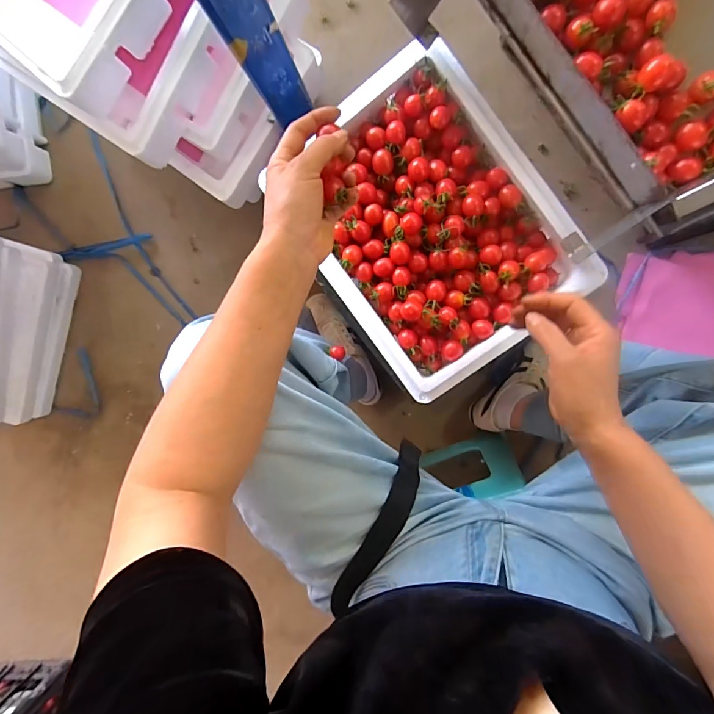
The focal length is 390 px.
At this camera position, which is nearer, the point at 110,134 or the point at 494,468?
the point at 110,134

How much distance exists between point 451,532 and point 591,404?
0.189 meters

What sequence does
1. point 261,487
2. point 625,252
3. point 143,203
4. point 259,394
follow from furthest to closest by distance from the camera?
point 143,203, point 625,252, point 261,487, point 259,394

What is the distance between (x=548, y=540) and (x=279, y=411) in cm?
30.2

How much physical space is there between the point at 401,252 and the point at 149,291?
2.029 ft

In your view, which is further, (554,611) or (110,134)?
(110,134)

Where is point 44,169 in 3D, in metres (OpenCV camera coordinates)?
(-0.652, -0.392, 0.812)

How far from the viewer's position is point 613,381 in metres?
0.320

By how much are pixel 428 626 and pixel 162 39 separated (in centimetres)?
67.6

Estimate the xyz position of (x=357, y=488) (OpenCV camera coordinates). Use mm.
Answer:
(1, 139, 411)

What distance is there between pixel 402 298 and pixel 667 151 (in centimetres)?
28.2

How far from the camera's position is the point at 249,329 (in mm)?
304

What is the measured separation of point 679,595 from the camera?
30.1 cm

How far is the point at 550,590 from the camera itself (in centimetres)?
34.4

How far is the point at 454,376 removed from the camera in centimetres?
46.8

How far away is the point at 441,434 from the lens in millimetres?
798

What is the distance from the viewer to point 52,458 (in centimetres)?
87.7

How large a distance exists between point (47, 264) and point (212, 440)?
0.741 metres

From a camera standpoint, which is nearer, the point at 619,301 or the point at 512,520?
the point at 512,520

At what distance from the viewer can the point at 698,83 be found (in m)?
0.327

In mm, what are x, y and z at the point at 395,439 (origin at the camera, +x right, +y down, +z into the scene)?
(79, 169, 793)

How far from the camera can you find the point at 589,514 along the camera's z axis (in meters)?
0.430

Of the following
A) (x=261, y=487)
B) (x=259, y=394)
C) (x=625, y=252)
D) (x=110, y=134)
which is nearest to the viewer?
(x=259, y=394)
